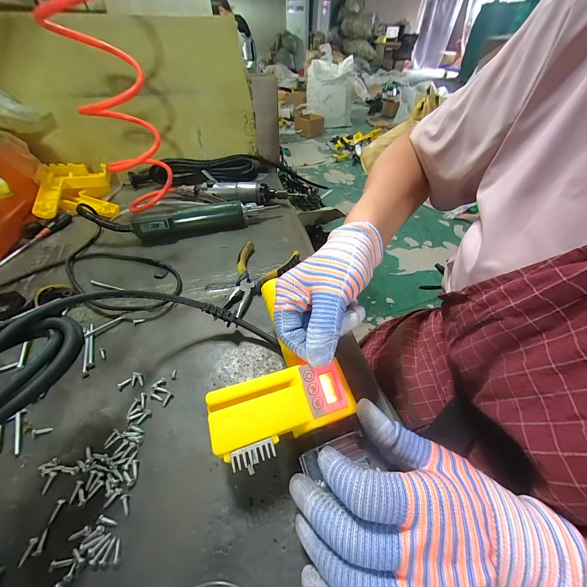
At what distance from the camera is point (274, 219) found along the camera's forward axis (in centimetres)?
48.1

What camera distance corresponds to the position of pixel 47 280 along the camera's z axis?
36.7cm

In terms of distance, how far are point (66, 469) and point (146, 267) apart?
10.24 inches

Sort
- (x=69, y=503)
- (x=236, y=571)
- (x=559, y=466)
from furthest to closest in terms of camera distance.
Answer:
(x=69, y=503) > (x=236, y=571) > (x=559, y=466)

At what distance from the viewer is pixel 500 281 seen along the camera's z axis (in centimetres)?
18.0

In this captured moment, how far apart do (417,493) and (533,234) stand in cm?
17.7

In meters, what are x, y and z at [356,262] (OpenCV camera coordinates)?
(0.050, -0.025, 0.203)

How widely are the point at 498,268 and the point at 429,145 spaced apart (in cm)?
16.3

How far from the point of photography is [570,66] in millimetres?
156

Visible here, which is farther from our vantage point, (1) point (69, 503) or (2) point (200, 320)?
(2) point (200, 320)

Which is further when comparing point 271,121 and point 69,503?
point 271,121

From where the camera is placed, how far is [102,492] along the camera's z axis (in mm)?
194

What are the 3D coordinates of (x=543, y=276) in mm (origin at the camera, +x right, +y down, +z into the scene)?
(154, -11, 155)

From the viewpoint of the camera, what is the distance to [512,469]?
0.22m

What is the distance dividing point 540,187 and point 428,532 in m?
0.22

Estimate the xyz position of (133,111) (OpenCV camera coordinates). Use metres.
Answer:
(-0.322, -0.366, 0.506)

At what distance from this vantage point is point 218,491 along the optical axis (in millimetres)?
198

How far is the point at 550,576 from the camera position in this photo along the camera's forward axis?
138mm

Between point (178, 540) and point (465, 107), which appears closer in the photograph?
point (178, 540)

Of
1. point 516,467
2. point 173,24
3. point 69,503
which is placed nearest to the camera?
point 69,503

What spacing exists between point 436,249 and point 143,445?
6.236ft

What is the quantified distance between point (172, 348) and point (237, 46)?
0.58 m

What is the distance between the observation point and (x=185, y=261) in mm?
396
